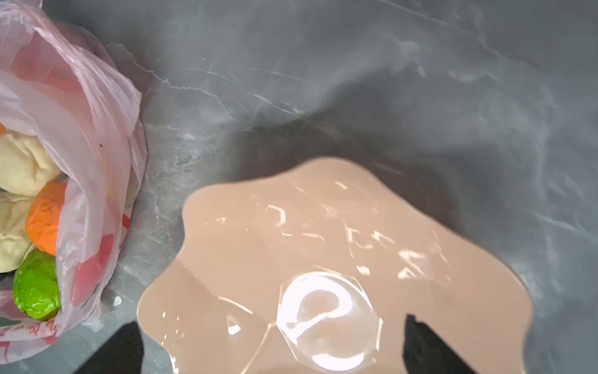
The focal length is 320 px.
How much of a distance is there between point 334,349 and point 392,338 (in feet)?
0.15

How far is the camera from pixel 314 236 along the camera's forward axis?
23.6 centimetres

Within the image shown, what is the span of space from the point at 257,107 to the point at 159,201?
13.1 centimetres

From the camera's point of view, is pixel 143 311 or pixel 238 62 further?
pixel 238 62

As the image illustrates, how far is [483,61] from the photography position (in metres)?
0.21

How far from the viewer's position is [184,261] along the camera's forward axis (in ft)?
0.77

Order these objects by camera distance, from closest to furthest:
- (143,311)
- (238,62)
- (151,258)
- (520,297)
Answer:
(520,297) → (143,311) → (238,62) → (151,258)

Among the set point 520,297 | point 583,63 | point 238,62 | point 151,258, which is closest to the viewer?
point 520,297

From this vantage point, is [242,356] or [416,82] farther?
[242,356]

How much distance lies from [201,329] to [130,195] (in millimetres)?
128

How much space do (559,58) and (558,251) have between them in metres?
0.11

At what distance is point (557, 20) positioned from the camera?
195 millimetres

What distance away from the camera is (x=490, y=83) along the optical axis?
209 mm

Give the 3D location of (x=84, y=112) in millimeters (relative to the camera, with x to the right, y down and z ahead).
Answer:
(-160, -52, 217)

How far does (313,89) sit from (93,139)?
168mm

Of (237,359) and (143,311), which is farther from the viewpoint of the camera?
(237,359)

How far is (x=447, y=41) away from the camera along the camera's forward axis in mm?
211

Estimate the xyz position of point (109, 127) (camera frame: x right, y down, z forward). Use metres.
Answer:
(-0.148, -0.044, 0.232)

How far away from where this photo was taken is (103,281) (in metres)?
0.25

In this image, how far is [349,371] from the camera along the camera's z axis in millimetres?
258

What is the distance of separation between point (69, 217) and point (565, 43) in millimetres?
337

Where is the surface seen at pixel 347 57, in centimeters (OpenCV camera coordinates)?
(3.4, -8.9, 22.9)

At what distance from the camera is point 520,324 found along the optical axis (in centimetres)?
16.6
